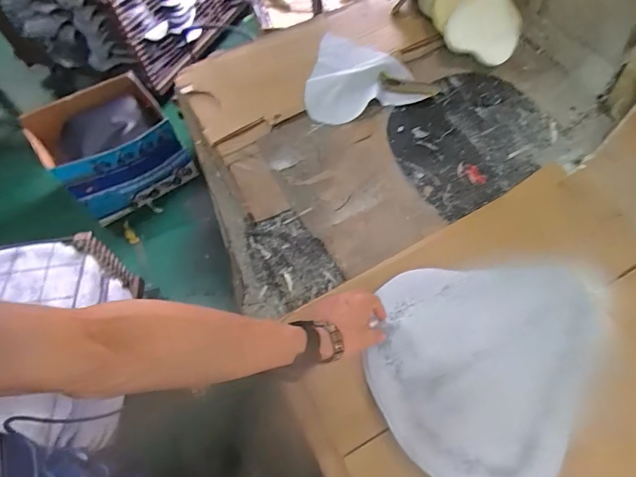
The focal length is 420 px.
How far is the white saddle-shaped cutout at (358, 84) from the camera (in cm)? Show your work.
Opposite edges: (303, 96), (428, 96)
True size ≈ 28.9 cm
Size in the image = 428 − 303 = 125 px
Distance from the camera = focal length × true size ÷ size in the image = 420 × 28.9 ÷ 125 = 97.1 cm
